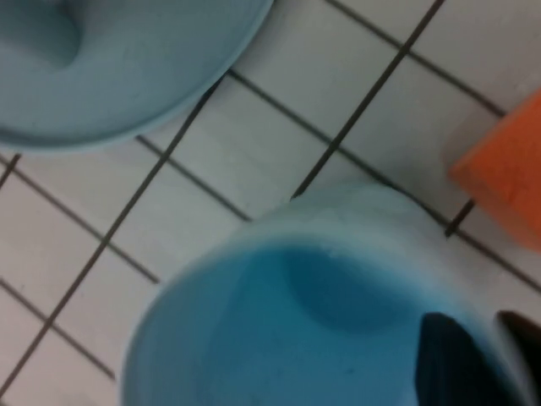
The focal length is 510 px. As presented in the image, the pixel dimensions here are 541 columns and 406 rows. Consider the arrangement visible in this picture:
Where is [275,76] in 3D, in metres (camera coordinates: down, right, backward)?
(-0.053, 0.005, -0.205)

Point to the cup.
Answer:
(296, 339)

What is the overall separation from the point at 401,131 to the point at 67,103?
0.476ft

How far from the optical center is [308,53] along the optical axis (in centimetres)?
20.6

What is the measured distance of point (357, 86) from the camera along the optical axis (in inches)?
8.04

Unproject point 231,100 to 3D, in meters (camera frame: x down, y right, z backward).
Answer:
(-0.045, -0.013, -0.212)

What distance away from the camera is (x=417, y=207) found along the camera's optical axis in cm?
20.3

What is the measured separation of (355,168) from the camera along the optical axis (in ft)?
0.677

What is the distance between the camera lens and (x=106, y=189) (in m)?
0.222

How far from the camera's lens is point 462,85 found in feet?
0.654

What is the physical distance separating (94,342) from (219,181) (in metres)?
0.091

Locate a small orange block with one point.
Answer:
[508, 170]

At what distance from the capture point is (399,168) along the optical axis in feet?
0.670

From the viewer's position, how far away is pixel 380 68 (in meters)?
0.203

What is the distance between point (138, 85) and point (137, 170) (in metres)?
0.037

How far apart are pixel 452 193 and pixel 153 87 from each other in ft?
0.430
